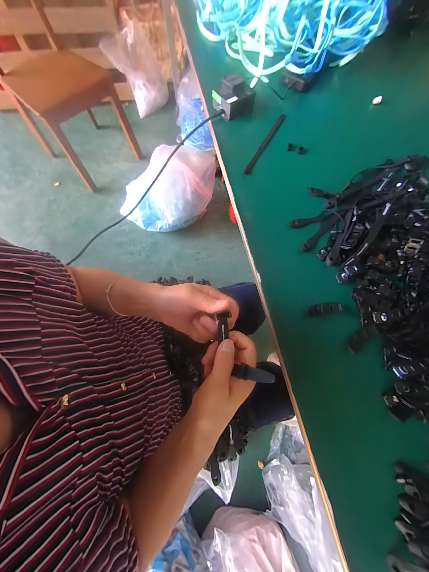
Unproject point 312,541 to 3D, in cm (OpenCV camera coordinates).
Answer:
(29.0, 75.4, 58.8)

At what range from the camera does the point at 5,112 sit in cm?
146.7

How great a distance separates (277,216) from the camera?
15.36 inches

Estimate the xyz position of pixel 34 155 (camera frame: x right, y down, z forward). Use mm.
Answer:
(-1233, -896, 1364)

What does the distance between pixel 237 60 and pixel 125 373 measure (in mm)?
820

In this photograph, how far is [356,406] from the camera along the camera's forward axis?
1.049ft

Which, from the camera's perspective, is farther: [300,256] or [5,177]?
[5,177]

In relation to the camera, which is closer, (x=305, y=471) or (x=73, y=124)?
(x=305, y=471)

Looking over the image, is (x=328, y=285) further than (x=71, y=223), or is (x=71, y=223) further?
(x=71, y=223)

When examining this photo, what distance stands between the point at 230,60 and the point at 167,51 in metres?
1.473

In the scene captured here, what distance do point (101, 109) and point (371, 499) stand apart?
230.6 centimetres

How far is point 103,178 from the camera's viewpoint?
53.71 inches

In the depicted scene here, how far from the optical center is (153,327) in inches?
15.85

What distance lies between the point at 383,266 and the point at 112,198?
139.4 cm

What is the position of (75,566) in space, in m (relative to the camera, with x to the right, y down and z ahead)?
(-0.108, 0.218, 0.155)

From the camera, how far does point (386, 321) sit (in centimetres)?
31.5

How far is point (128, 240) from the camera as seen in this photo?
116.8cm

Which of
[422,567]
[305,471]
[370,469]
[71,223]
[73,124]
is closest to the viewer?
[422,567]

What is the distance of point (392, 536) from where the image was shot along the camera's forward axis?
257 millimetres

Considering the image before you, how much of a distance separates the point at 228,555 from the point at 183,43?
8.695 feet

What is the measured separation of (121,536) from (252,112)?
0.750 meters

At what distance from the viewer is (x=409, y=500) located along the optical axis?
0.880 feet

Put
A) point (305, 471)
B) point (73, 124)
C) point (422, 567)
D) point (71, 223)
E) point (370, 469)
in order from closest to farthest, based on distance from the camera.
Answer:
point (422, 567)
point (370, 469)
point (305, 471)
point (71, 223)
point (73, 124)
